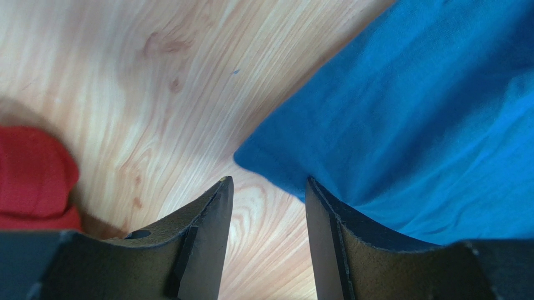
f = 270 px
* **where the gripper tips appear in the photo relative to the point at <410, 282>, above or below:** above
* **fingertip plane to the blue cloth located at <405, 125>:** 1.9cm
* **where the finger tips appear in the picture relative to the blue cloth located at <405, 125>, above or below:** below
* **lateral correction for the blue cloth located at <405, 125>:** right
